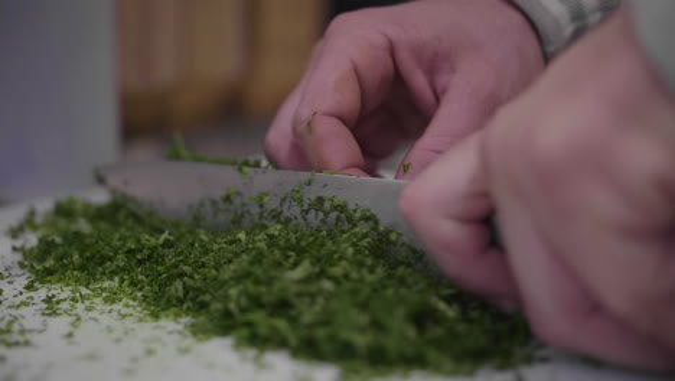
1. How far does the camera sit from the green herb pile?
A) 11 cm
B) 20 cm
C) 36 cm
C
